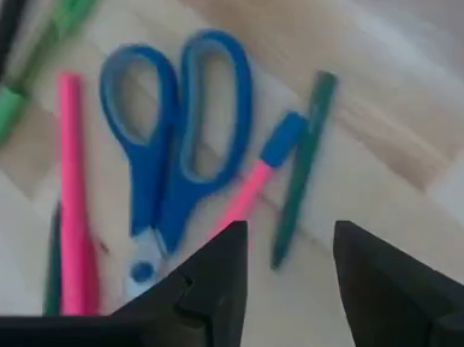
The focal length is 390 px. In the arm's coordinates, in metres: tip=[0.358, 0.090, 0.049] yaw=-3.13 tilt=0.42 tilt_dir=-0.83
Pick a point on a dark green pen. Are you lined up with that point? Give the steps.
Dark green pen: pixel (302, 160)
Where the gripper would land: (320, 206)
Gap right in the image ≈ -0.008 m
Gap up in the image ≈ 0.020 m
Image right, in the arm's axes = (cos(yaw), sin(yaw)) = (cos(-3.13), sin(-3.13)) = (-1.000, -0.012)
Image up, in the arm's axes = (-sin(yaw), cos(yaw)) = (0.012, -1.000)
Move = gap right × image right + gap up × image up = -0.008 × (-1.000, -0.012) + 0.020 × (0.012, -1.000) = (0.008, -0.020) m
Goal = tip + move = (0.358, 0.090) + (0.008, -0.020) = (0.366, 0.070) m
Distance to move = √(0.008² + (-0.020)²) = 0.022 m
Lined up (within 0.02 m)? 0.022 ≥ 0.02, so no
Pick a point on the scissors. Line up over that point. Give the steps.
Scissors: pixel (167, 149)
Where the gripper would land: (320, 206)
Gap right in the image ≈ -0.071 m
Gap up in the image ≈ 0.025 m
Image right, in the arm's axes = (cos(yaw), sin(yaw)) = (cos(-3.13), sin(-3.13)) = (-1.000, -0.012)
Image up, in the arm's axes = (-sin(yaw), cos(yaw)) = (0.012, -1.000)
Move = gap right × image right + gap up × image up = -0.071 × (-1.000, -0.012) + 0.025 × (0.012, -1.000) = (0.071, -0.024) m
Goal = tip + move = (0.358, 0.090) + (0.071, -0.024) = (0.429, 0.066) m
Distance to move = √(0.071² + (-0.024)²) = 0.075 m
Lined up before the move (within 0.02 m)? 0.075 ≥ 0.02, so no
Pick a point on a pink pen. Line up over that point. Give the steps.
Pink pen: pixel (75, 192)
Where the gripper would land: (320, 206)
Gap right in the image ≈ -0.123 m
Gap up in the image ≈ 0.002 m
Image right, in the arm's axes = (cos(yaw), sin(yaw)) = (cos(-3.13), sin(-3.13)) = (-1.000, -0.012)
Image up, in the arm's axes = (-sin(yaw), cos(yaw)) = (0.012, -1.000)
Move = gap right × image right + gap up × image up = -0.123 × (-1.000, -0.012) + 0.002 × (0.012, -1.000) = (0.123, -0.001) m
Goal = tip + move = (0.358, 0.090) + (0.123, -0.001) = (0.481, 0.089) m
Distance to move = √(0.123² + (-0.001)²) = 0.123 m
Lined up before the move (within 0.02 m)? 0.123 ≥ 0.02, so no
